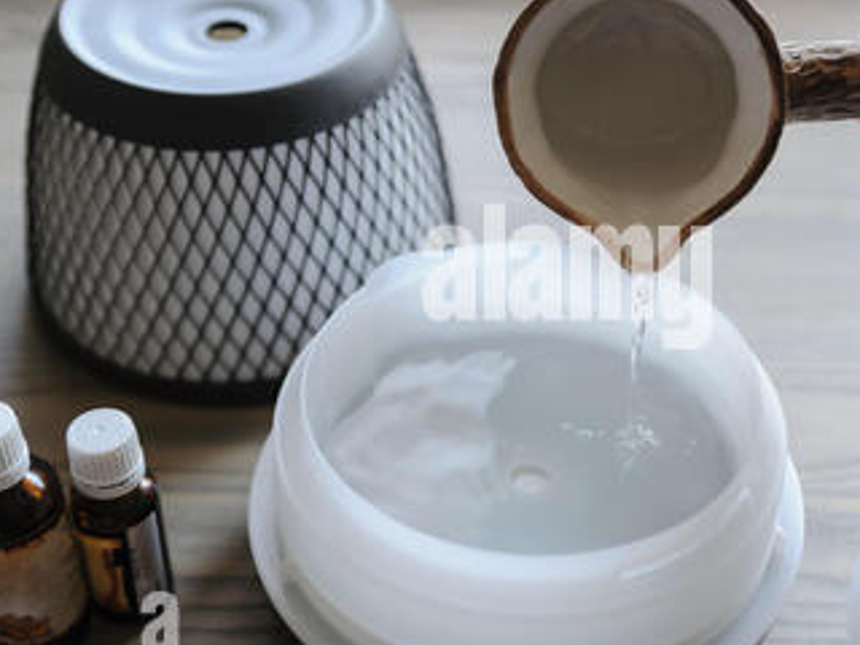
camera to the aromatherapy diffuser at pixel (525, 487) distance pls
(Unit: cm)
=> 62.3 cm
in the picture how much farther away the black lattice cover at pixel (221, 237) is than the white plastic rim at pixel (495, 587)
(Unit: cm)
=> 9.1 cm
At what distance from the camera does the amber essential oil bottle at pixel (116, 514) appear in cm?
=> 59.0 cm
From the camera's point of view, which is nearer: pixel (823, 294) or pixel (681, 197)?
=> pixel (681, 197)
the depth at the white bottle cap at pixel (106, 452) in cm?
=> 56.7 cm
distance the amber essential oil bottle at pixel (116, 514) and the black lattice cover at pixel (221, 237)
(Unit: cm)
=> 9.9 cm
From the camera, how far is pixel (471, 259) in cm?
=> 65.7 cm
